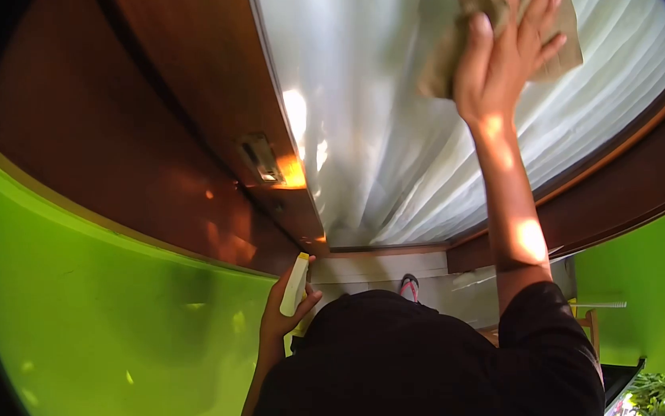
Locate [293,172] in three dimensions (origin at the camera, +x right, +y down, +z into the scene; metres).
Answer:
(-0.062, -0.056, 0.387)

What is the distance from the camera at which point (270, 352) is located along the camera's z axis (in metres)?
0.333

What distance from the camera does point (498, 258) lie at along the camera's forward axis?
273 millimetres

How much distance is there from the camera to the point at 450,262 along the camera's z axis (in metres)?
1.306

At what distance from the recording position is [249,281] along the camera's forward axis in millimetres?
765

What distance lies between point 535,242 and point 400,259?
1.178 meters

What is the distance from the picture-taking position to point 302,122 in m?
0.367

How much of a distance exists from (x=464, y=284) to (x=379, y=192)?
29.63 inches

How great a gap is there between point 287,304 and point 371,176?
0.406 meters

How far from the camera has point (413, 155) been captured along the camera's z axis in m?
0.522

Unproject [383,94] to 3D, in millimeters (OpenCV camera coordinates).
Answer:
(76, -176, 346)

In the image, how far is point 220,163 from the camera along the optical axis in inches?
13.55

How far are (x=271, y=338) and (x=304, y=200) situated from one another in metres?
0.275

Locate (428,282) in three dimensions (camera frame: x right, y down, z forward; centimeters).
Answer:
(54.0, 42.6, 127.7)

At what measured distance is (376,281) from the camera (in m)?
1.340

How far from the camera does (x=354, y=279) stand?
1342 mm
